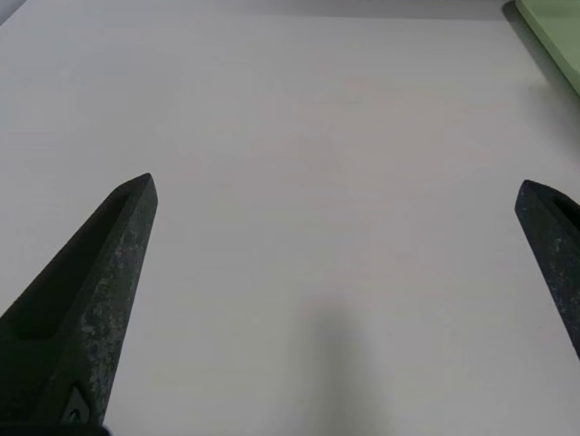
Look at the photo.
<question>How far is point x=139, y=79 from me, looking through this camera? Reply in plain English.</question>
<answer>Roughly 0.328 m.</answer>
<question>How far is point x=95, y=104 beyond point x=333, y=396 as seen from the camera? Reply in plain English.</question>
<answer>The gap is 0.131 m.</answer>
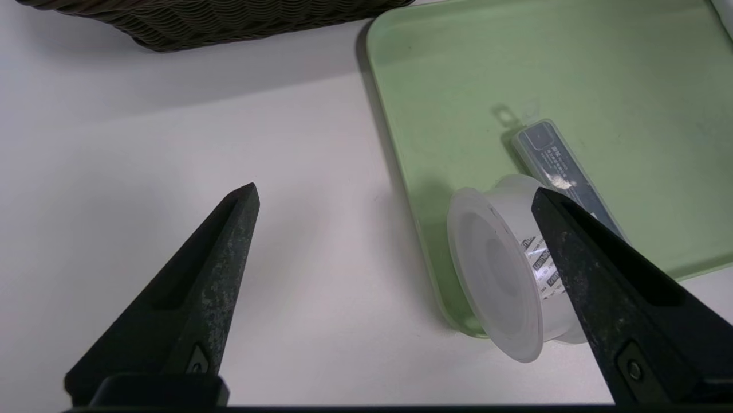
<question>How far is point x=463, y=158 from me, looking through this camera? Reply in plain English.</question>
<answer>Roughly 0.293 m.</answer>
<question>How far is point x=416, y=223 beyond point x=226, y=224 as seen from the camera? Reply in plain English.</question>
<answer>The gap is 0.179 m.</answer>
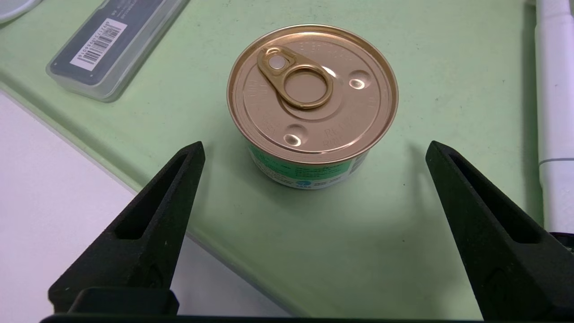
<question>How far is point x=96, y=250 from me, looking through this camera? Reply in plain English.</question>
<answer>Roughly 0.069 m.</answer>
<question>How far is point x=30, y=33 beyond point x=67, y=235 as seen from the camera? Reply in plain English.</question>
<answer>The gap is 0.047 m.</answer>
